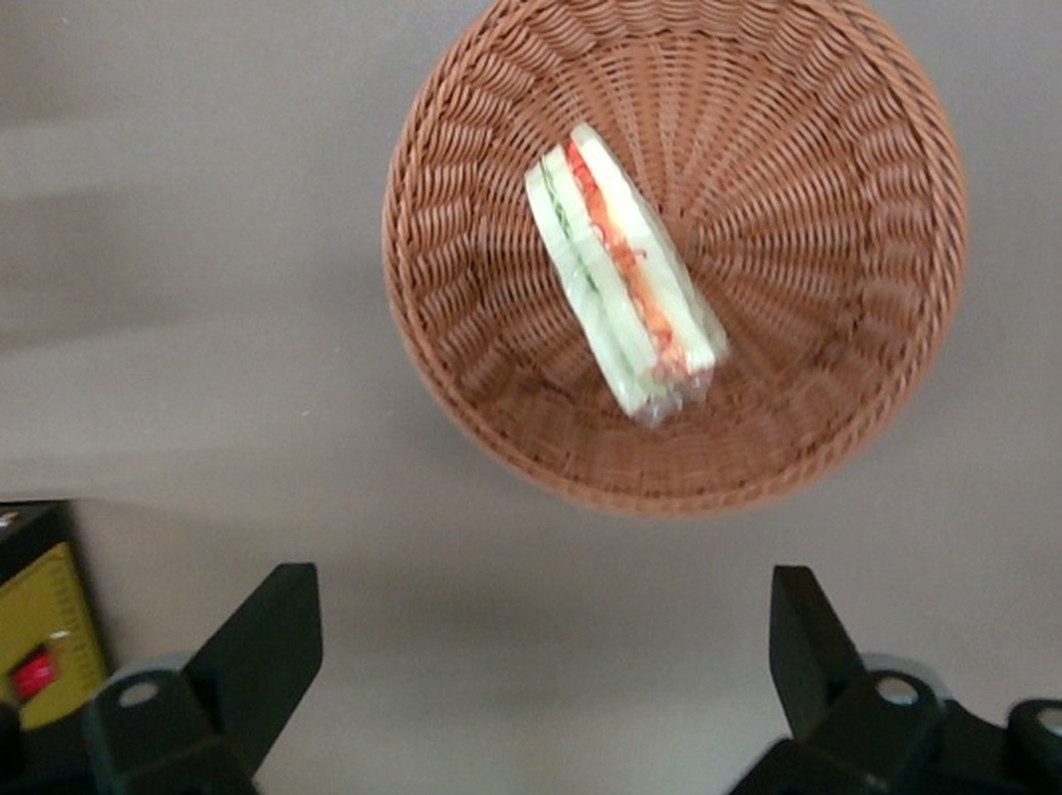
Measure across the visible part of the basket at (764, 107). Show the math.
Actual size: about 28.8 cm
Edges: (384, 226), (964, 226)
Apparent size = 964 - 384 = 580 px
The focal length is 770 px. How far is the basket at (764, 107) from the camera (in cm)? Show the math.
Depth = focal length * actual size / apparent size = 770 * 28.8 / 580 = 38.2 cm
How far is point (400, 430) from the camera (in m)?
0.478
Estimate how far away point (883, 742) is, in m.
0.093
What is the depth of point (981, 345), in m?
0.451
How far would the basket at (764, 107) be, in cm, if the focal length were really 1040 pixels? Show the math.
Depth = focal length * actual size / apparent size = 1040 * 28.8 / 580 = 51.6 cm
